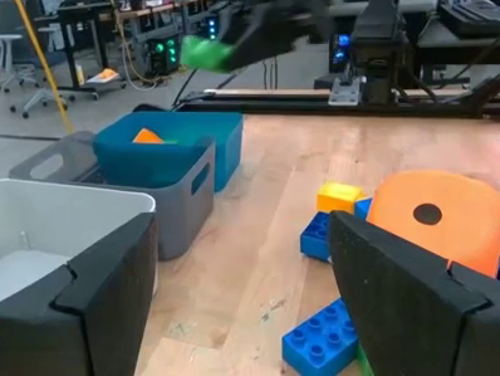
The approach-axis offset between the TCP and the white bin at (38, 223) is 0.26 m.
In the gripper's forward direction, the gap from the tips to the orange soft die at (442, 210) measures 0.14 m.
In the photo, the orange soft die at (442, 210) is found to the right of the gripper.
The side of the gripper that the white bin is on is the left.
